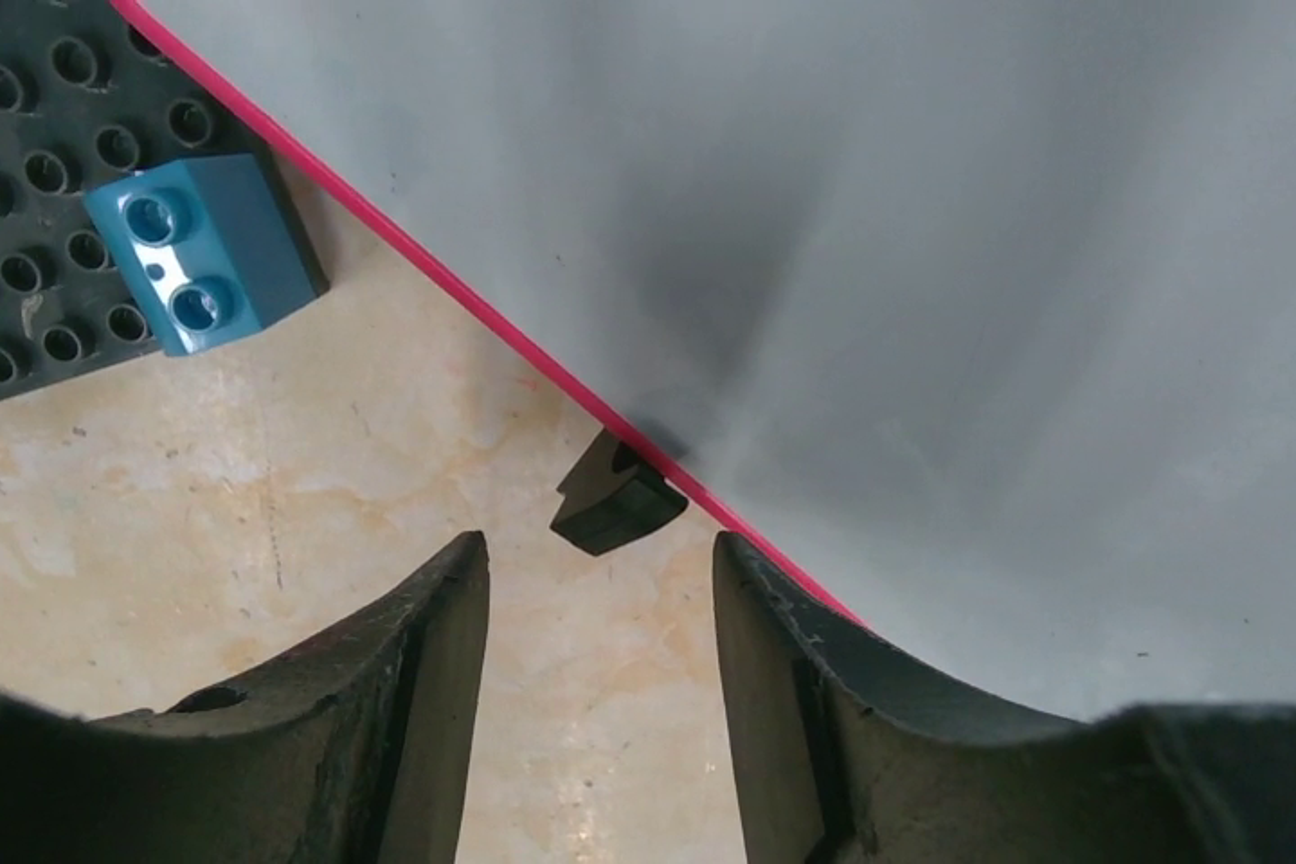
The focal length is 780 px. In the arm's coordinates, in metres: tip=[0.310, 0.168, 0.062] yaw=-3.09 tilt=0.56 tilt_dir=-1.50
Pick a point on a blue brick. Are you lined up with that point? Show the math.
Blue brick: pixel (186, 216)
Spot straight below the gripper: (604, 518)
Gap right in the image ≈ -0.073 m
Gap up in the image ≈ 0.060 m
Image right, in the arm's axes = (cos(yaw), sin(yaw)) = (cos(-3.09), sin(-3.09)) = (-0.999, -0.052)
Image up, in the arm's axes = (-sin(yaw), cos(yaw)) = (0.052, -0.999)
Move = gap right × image right + gap up × image up = -0.073 × (-0.999, -0.052) + 0.060 × (0.052, -0.999) = (0.076, -0.056) m
Goal = tip + move = (0.310, 0.168) + (0.076, -0.056) = (0.386, 0.112) m
Distance to move = √(0.076² + (-0.056)²) = 0.094 m
Lined up (within 0.02 m)? 0.094 ≥ 0.02, so no
